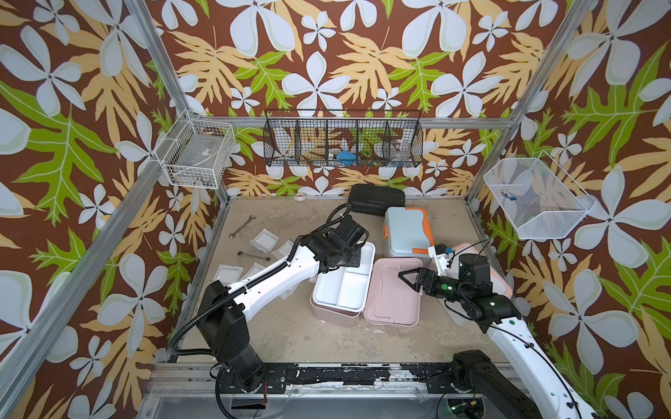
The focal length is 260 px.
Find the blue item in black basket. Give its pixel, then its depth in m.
(347, 158), 0.964 m
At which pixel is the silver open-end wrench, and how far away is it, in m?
(251, 217), 1.156 m
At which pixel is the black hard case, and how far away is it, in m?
(375, 199), 1.121 m
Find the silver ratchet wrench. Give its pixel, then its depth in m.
(241, 254), 1.031 m
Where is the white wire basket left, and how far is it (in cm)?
(195, 157), 86.6 cm
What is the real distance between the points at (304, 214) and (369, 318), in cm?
58.3
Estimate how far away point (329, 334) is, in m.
0.845
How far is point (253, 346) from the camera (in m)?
0.819
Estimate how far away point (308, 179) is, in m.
1.196
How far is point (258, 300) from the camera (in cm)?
45.6
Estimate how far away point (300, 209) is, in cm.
119.6
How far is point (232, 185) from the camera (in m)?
1.224
